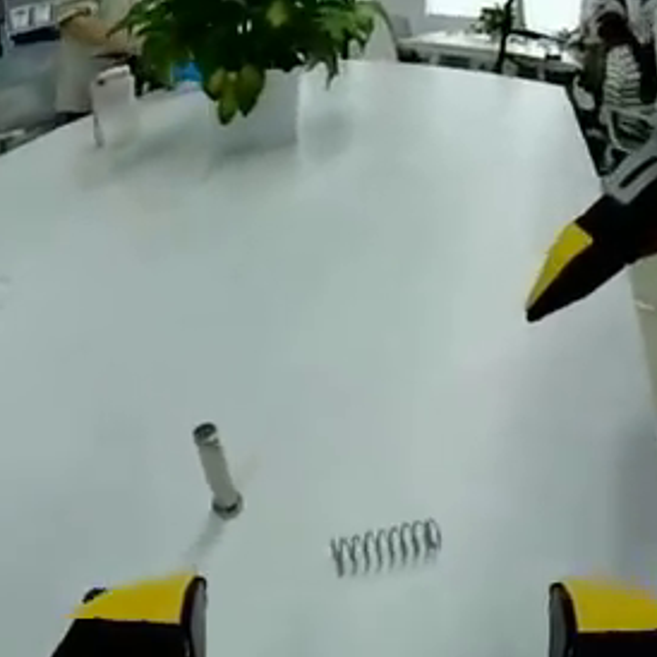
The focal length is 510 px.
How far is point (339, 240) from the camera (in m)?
0.481
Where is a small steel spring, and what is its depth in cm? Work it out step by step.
Position in the image: (382, 547)
Endpoints: (334, 558), (440, 536)
Size in the image = √((440 - 334)² + (558 - 536)²) = 108 px
True size ≈ 5.3 cm
Distance from the camera = focal length · true size / size in the image = 510 · 5.3 / 108 = 25.0 cm
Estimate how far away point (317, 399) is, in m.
0.314
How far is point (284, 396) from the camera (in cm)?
31.4
